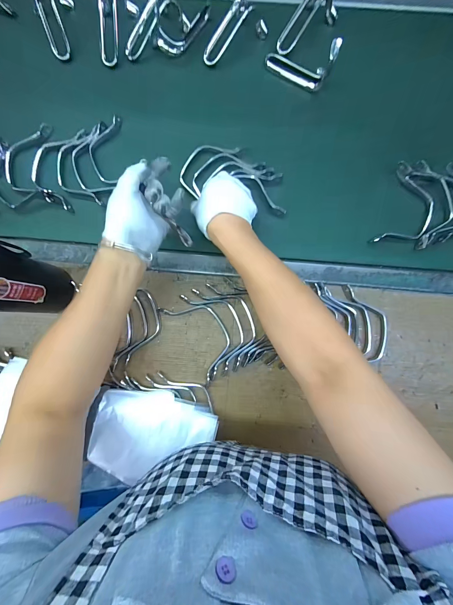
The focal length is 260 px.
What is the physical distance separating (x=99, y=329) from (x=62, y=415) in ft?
0.314

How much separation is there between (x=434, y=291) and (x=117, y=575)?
0.538m

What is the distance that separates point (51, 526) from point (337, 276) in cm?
45.1

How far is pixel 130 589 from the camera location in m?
0.159

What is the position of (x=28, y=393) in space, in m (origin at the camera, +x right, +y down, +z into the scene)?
(-0.209, 0.096, 0.276)

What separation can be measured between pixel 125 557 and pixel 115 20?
2.411 feet

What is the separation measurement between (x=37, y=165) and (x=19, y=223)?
106 millimetres

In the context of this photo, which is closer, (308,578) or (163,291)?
(308,578)

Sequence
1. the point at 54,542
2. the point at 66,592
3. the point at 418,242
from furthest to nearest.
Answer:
the point at 418,242
the point at 54,542
the point at 66,592

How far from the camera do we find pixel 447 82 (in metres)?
0.564

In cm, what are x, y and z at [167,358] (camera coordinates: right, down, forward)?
(-9.6, 9.1, 42.4)

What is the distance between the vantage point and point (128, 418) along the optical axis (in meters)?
0.367

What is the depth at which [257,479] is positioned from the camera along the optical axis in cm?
22.5

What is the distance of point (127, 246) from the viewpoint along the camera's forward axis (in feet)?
0.991

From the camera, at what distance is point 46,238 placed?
0.444 m

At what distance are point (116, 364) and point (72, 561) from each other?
0.261 meters

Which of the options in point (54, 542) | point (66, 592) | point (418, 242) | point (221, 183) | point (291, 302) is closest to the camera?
point (66, 592)

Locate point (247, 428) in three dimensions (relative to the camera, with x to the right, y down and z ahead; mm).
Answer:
(33, 200, 415)

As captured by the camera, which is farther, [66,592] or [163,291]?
[163,291]

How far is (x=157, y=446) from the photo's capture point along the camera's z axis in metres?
0.369

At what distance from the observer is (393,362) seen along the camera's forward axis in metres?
0.425

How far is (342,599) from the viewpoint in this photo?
15.6cm
